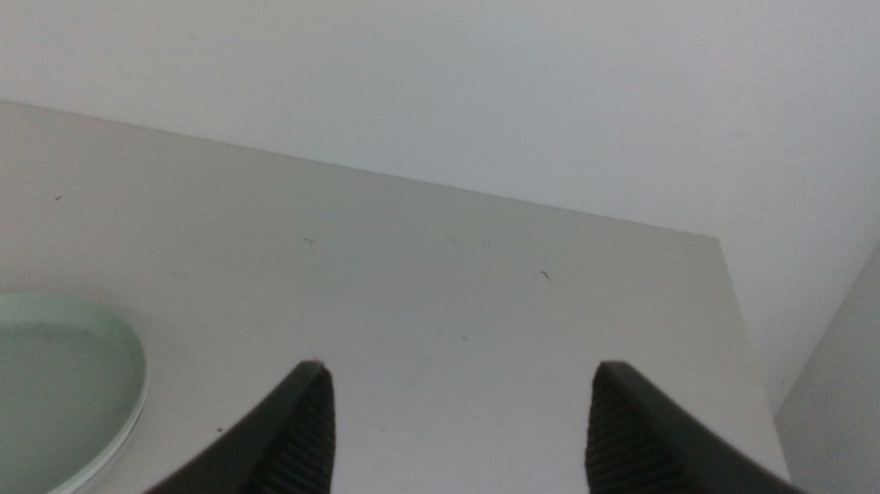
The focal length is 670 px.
is the gripper right of the mint green bowl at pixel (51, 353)
Answer: Yes.
By how much should the gripper move forward to bring its tips level with the mint green bowl? In inches, please. Leave out the unit.
Answer: 11.4
